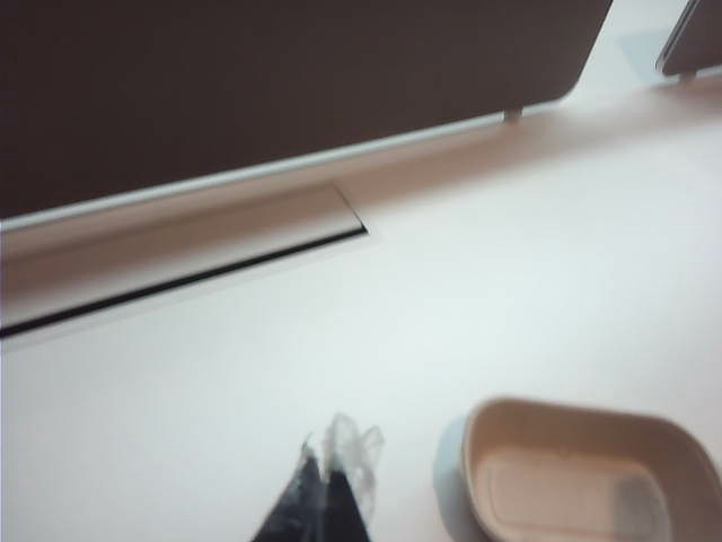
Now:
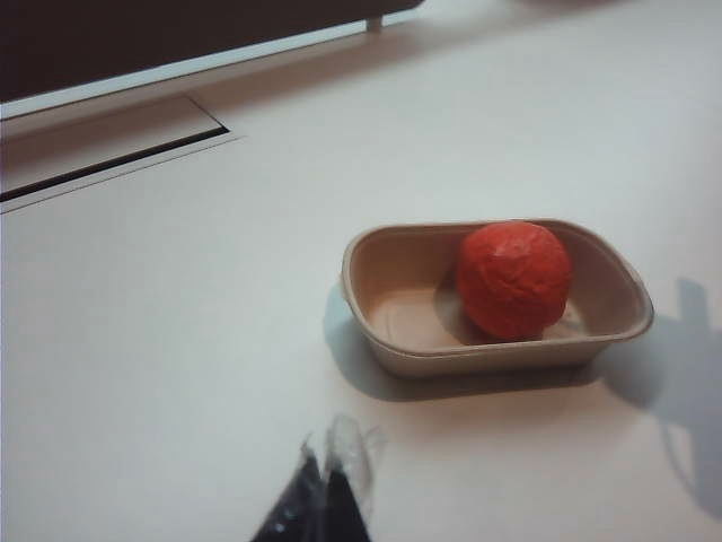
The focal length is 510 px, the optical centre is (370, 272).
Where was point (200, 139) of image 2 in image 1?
[342, 237]
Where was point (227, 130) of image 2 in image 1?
[365, 229]
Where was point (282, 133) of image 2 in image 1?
[414, 240]
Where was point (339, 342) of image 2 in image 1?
[445, 491]
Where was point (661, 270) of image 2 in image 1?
out of view
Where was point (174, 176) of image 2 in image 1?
[319, 278]
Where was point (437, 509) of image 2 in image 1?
out of view
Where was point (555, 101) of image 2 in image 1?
[684, 234]
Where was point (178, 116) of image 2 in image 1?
[326, 208]
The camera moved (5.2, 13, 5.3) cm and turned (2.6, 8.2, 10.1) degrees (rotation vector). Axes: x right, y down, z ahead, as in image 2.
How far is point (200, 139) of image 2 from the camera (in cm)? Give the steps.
Same point in image 1: (342, 237)
Lens distortion: small
Corrected for the turn = (342, 237) rotated by (-2.6, -8.2, -10.1) degrees = (264, 272)
Parallax in y = 272 - 139 = 133 px
Pixels from centre = 272 - 272 = 0 px
Depth = (focal length × move down - pixels from centre × move ahead) / parallax = (510 × 13 - 0 × 5.3) / 133 = (6630 - 0) / 133 = 6630 / 133 = 49.8 cm
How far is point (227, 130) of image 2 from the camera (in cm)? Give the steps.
Same point in image 1: (365, 229)
Lens distortion: small
Corrected for the turn = (365, 229) rotated by (-2.6, -8.2, -10.1) degrees = (286, 260)
Parallax in y = 260 - 130 = 130 px
Pixels from centre = 260 - 272 = -12 px
Depth = (focal length × move down - pixels from centre × move ahead) / parallax = (510 × 13 - (-12) × 5.3) / 130 = (6630 - (-63.6)) / 130 = 6693.6 / 130 = 51.5 cm
